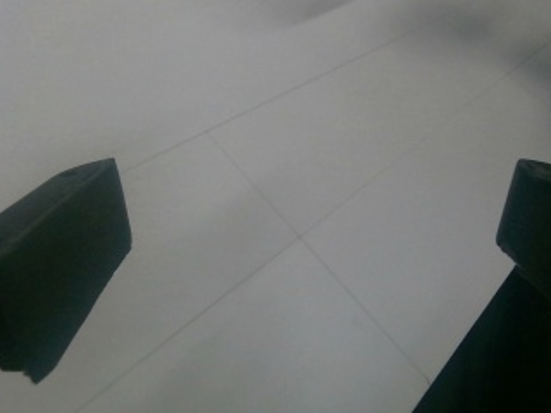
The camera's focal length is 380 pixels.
Measured from the camera, the closer of the point at (147, 169) and the point at (460, 42) is the point at (147, 169).
The distance between the lens and the point at (419, 246) is 24.2 cm.
Measured from the camera, the farther of the point at (74, 190) and the point at (112, 396) is the point at (112, 396).
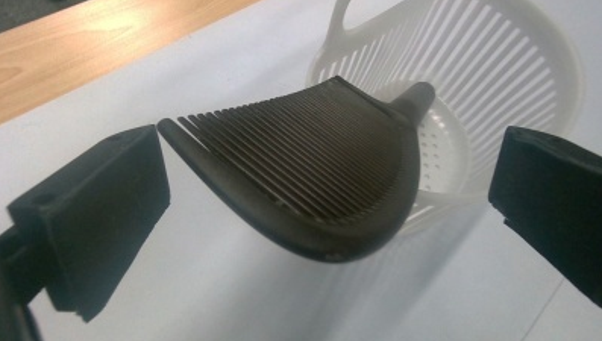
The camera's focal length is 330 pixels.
Measured from the camera, the closer of the point at (61, 29) and the point at (461, 222) is the point at (461, 222).
The distance between the lens and the point at (426, 269) is 19.7 cm.
Measured from the camera, the farther of the point at (117, 144) and the point at (232, 81) is the point at (232, 81).
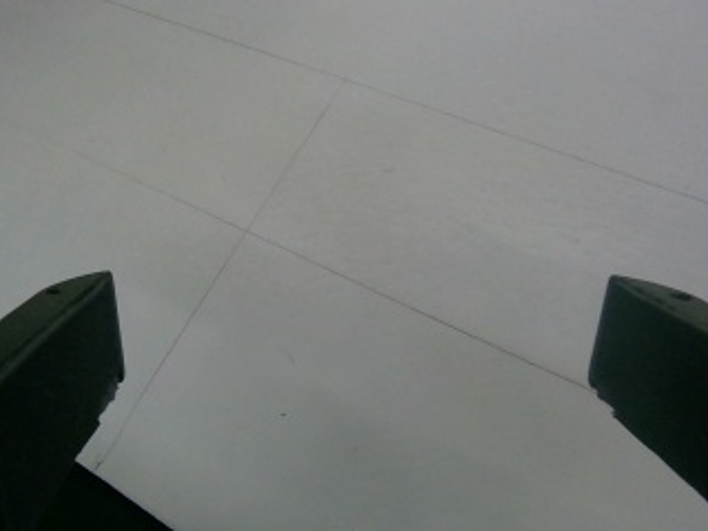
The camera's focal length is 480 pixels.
Measured from the camera, the closer of the point at (222, 246) and the point at (7, 337) is the point at (7, 337).
The distance between the lens and the point at (421, 313) is 18.9 cm.
Measured from the camera, the farther of the point at (443, 308) and the point at (200, 120) is the point at (200, 120).
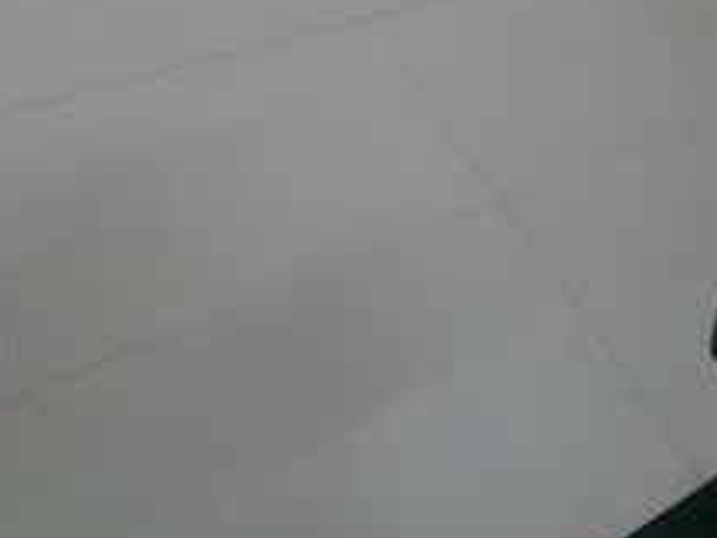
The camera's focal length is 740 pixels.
Measured from the camera, the closer of the point at (671, 458) and the point at (113, 485) is the point at (113, 485).
The distance between the lens and the point at (630, 516) is 21.4 cm.
Measured from the camera, the farther of the point at (289, 72) and the point at (251, 231) is the point at (289, 72).
